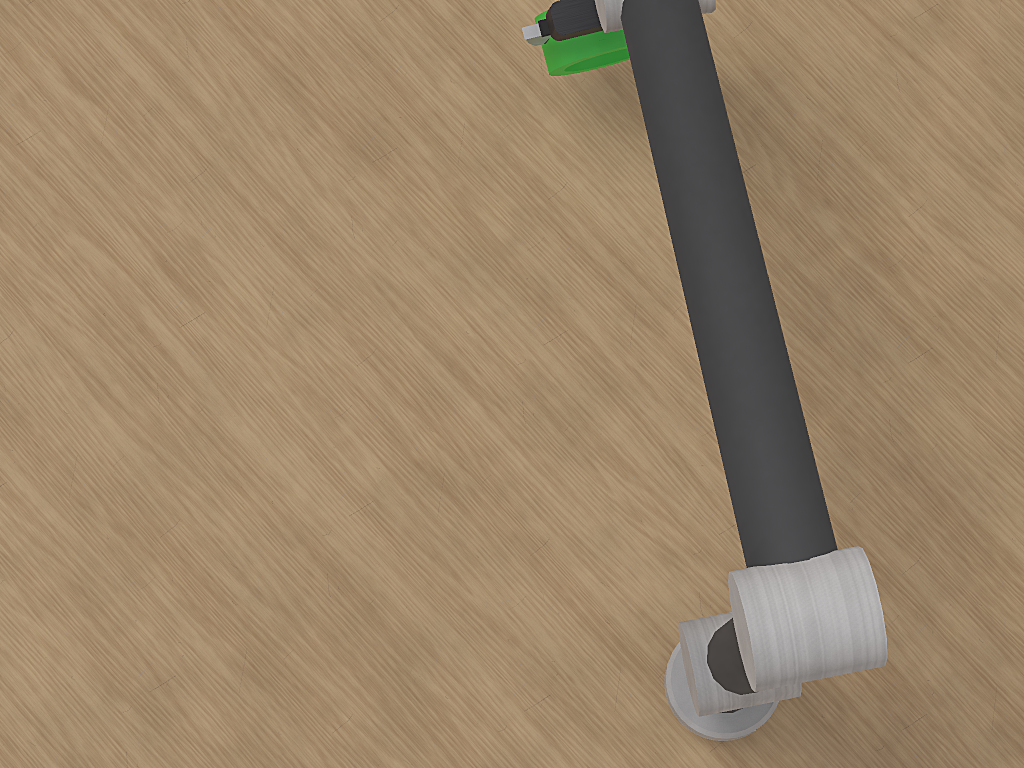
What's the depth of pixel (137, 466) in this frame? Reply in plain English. Roughly 7.3 feet from the viewpoint.
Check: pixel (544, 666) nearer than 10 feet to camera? yes
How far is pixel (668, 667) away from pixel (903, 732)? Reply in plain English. It's about 0.7 feet.
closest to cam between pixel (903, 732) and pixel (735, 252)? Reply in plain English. pixel (735, 252)
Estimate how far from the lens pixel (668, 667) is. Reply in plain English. I'd estimate 7.1 feet.
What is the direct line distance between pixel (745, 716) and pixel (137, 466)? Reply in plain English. Best guess: 1.9 feet.
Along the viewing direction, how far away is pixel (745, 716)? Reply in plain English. 7.0 feet.
